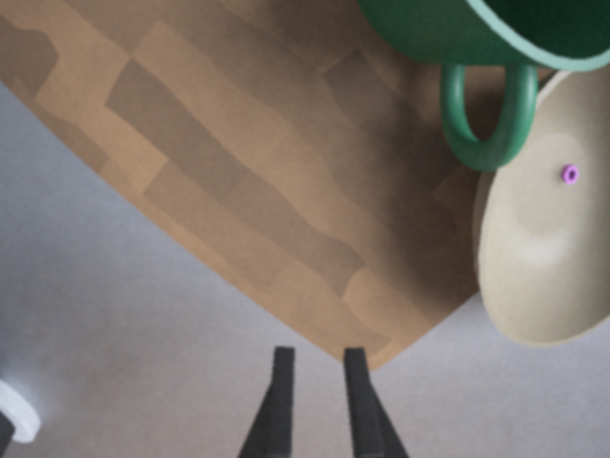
The bowl at pixel (588, 221) lies at roughly seventeen centimetres from the camera.
The nut at pixel (571, 176) lies at roughly sixteen centimetres from the camera.
The spot at pixel (18, 236) is at a depth of seventeen centimetres.
